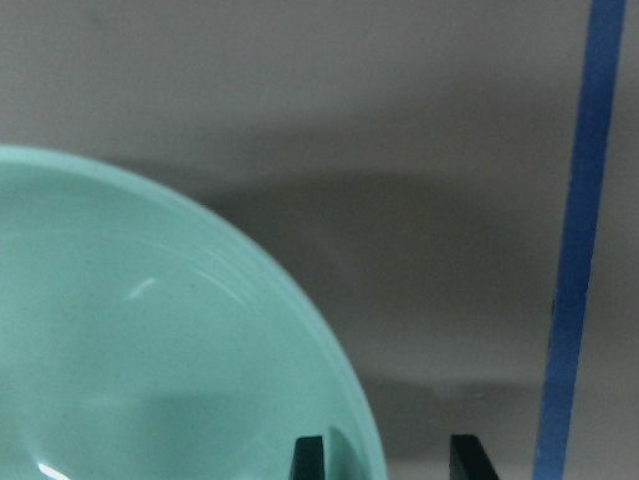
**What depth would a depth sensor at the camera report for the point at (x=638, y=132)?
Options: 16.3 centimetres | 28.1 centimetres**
16.3 centimetres

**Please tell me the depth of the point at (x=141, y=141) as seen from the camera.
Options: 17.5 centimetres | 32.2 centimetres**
17.5 centimetres

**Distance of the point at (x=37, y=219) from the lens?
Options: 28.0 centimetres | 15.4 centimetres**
15.4 centimetres

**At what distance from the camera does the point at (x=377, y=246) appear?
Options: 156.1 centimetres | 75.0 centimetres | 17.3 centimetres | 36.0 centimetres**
17.3 centimetres

